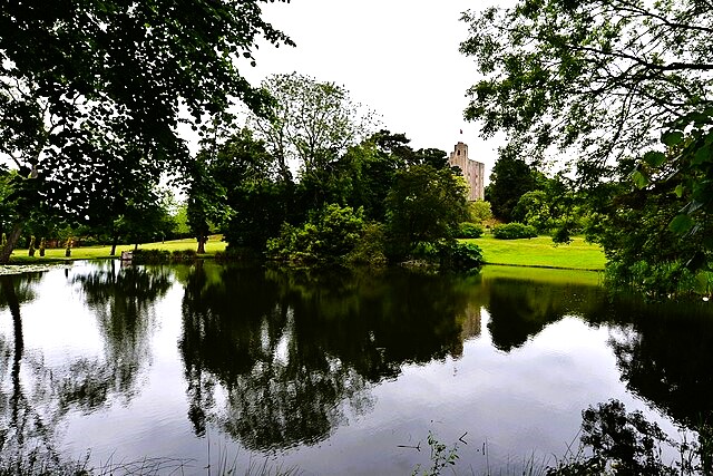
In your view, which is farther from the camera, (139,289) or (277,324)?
(139,289)

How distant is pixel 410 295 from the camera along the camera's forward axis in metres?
20.7

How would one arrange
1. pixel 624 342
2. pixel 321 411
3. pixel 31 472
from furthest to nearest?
1. pixel 624 342
2. pixel 321 411
3. pixel 31 472

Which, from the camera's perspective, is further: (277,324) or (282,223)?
(282,223)

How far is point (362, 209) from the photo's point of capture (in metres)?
41.2

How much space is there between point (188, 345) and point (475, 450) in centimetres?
789

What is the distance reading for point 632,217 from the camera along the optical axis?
873cm

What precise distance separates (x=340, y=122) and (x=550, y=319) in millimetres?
27823

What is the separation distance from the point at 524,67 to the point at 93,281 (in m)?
23.8

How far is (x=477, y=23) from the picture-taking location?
27.2 feet

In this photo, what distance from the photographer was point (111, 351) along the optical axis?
34.9 ft

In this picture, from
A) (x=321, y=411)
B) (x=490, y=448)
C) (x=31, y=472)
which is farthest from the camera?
(x=321, y=411)

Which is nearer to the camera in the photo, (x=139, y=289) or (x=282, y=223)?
(x=139, y=289)

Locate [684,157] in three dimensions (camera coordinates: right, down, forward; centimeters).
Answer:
(137, -33, 187)

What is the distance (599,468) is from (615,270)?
5600 millimetres

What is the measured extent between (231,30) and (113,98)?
190 centimetres

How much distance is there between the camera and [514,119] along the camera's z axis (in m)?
8.25

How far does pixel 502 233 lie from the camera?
178 ft

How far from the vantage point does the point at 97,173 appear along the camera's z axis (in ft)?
17.9

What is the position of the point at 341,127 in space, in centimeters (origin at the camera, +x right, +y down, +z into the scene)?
(-131, -964, 3916)

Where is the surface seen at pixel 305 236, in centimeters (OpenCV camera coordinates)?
(-455, -10, 4022)

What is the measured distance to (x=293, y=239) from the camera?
4053 centimetres

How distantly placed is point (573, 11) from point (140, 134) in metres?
6.61
